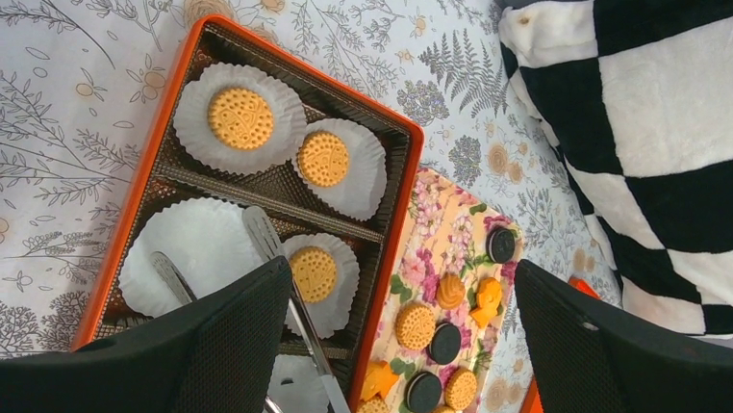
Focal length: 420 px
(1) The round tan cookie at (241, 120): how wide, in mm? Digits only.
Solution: 47
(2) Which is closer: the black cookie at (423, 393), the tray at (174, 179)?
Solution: tray
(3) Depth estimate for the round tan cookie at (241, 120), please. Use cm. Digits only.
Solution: 31.7
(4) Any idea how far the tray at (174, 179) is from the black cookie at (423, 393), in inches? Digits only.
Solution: 12.9
